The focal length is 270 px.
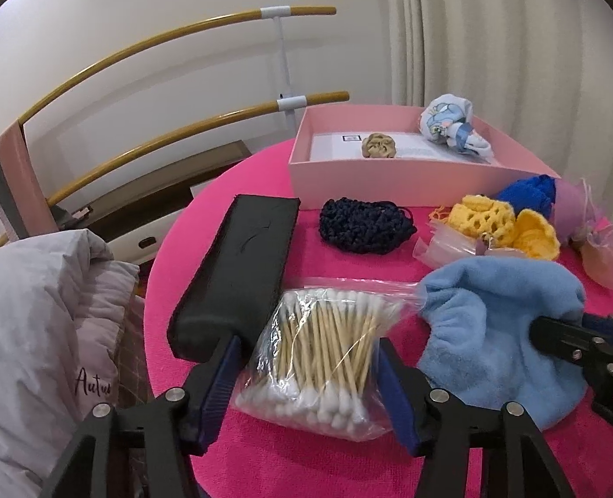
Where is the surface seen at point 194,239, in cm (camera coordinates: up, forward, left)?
(1.1, 28.4, 12.1)

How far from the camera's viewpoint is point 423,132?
0.417m

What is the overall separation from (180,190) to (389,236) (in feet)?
3.993

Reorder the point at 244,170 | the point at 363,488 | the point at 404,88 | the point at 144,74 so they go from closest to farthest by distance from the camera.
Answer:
the point at 363,488 < the point at 244,170 < the point at 144,74 < the point at 404,88

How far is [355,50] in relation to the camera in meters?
1.339

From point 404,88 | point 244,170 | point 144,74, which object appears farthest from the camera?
point 404,88

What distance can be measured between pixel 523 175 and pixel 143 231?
4.748 feet

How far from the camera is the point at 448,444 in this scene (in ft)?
0.165

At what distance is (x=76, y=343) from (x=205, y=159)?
1.139m

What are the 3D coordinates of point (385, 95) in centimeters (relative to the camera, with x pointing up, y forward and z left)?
(103.0, 158.6, -52.0)

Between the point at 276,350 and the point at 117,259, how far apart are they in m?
1.467

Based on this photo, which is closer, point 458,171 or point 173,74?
point 458,171

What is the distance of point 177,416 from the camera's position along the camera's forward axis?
6.4 cm

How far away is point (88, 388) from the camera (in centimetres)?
36.0

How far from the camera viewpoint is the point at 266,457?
0.122 meters

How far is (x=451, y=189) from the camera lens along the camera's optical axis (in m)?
0.264

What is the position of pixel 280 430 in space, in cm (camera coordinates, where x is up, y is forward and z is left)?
(-10.4, 13.4, 1.5)

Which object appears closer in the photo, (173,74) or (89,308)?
(89,308)

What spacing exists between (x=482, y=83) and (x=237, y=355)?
1.421 metres

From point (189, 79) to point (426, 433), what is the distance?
5.071ft

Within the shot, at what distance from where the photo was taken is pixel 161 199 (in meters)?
1.185

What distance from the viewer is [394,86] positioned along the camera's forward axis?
1386 mm

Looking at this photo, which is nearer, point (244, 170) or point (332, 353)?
point (332, 353)
